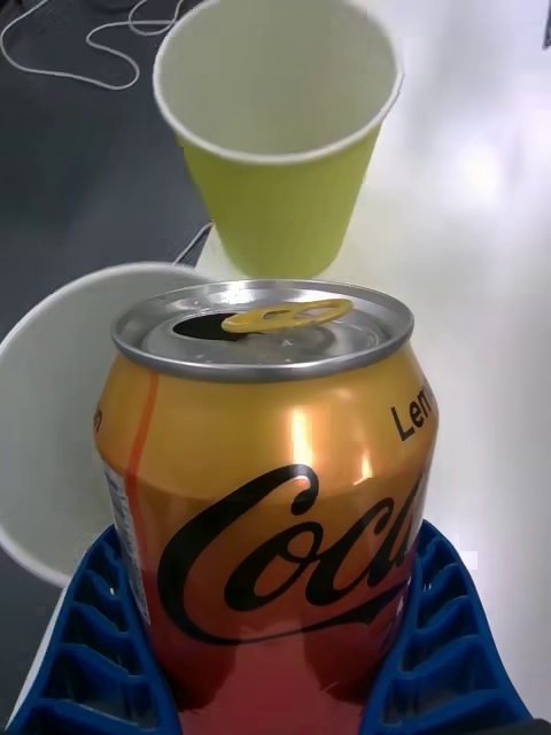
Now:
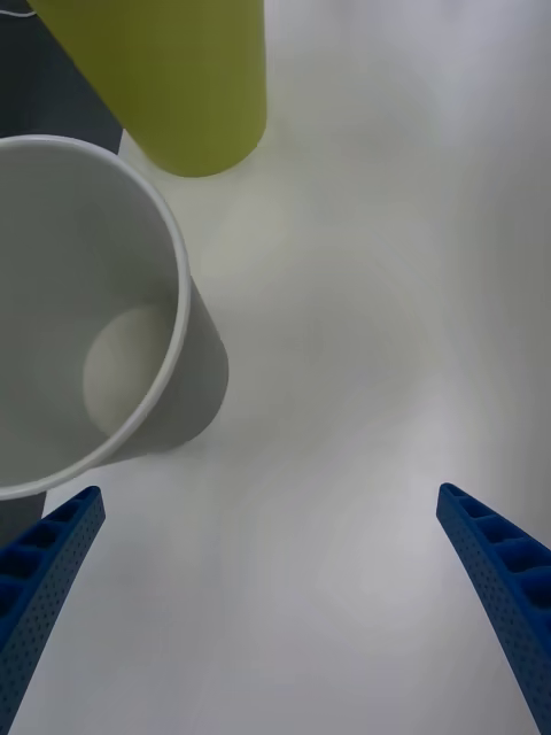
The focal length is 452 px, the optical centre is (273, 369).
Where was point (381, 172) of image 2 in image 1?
[436, 315]
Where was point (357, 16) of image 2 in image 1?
[430, 177]
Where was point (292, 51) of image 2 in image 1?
[370, 194]
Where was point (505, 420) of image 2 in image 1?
[527, 569]
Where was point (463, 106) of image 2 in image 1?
[513, 270]
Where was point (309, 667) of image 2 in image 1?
out of view
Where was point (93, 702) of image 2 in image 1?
out of view
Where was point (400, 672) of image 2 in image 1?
out of view
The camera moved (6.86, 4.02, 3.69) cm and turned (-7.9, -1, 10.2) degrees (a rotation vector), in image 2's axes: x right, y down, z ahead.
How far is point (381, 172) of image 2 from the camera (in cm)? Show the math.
Same point in image 1: (436, 315)
Lens distortion: small
With the camera's turn undone = (436, 315) rotated by (7.9, 1, -10.2) degrees = (432, 220)
Shift in x = 432 - 381 = 51 px
Pixels from centre = 432 - 273 = 159 px
Depth = (focal length · move right - pixels from centre · move ahead) / shift = (452 · 6.86 - 159 · 3.69) / 51 = (3100.72 - 586.71) / 51 = 2514.01 / 51 = 49.3 cm
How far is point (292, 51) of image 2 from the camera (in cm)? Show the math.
Same point in image 1: (370, 194)
Lens distortion: small
With the camera's turn undone = (370, 194) rotated by (7.9, 1, -10.2) degrees = (345, 101)
Shift in x = 345 - 292 = 53 px
Pixels from centre = 345 - 273 = 72 px
Depth = (focal length · move right - pixels from centre · move ahead) / shift = (452 · 6.86 - 72 · 3.69) / 53 = (3100.72 - 265.68) / 53 = 2835.04 / 53 = 53.5 cm
